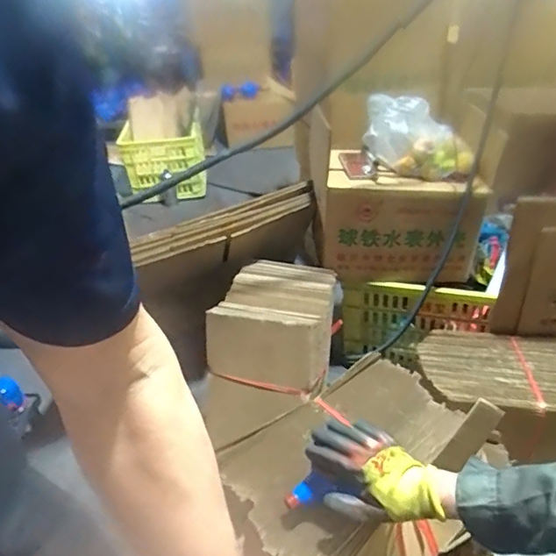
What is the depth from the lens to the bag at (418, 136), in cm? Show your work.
Edges: (363, 146), (469, 147)
Real size across the view ≈ 28.4 cm
Size in the image = √((469 − 363)² + (147 − 146)²) = 106 px
Focal length ≈ 510 px
Distance = focal length × real size / size in the image = 510 × 28.4 / 106 = 136.6 cm
